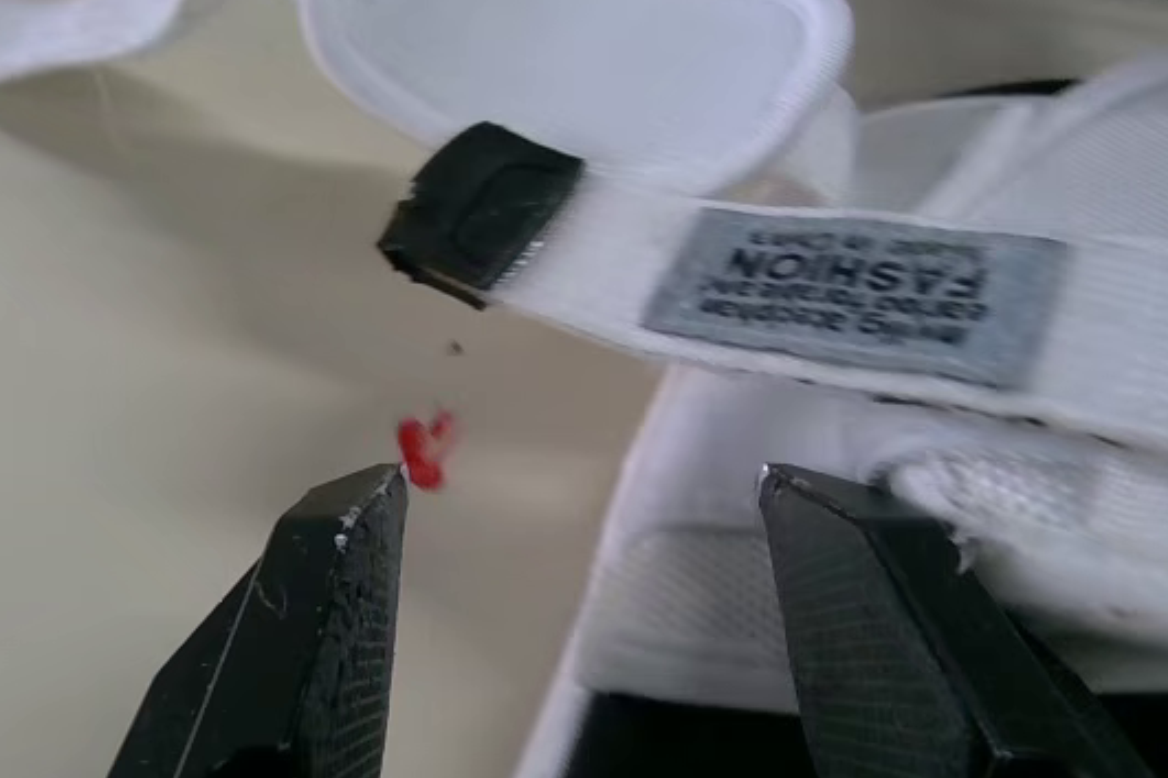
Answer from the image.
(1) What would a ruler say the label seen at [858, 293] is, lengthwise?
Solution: 3.5cm.
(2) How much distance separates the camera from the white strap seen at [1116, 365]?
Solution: I'd estimate 7.4cm.
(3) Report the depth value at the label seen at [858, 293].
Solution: Approximately 8.4cm.
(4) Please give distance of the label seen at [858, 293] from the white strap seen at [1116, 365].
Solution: 2.2cm or so.
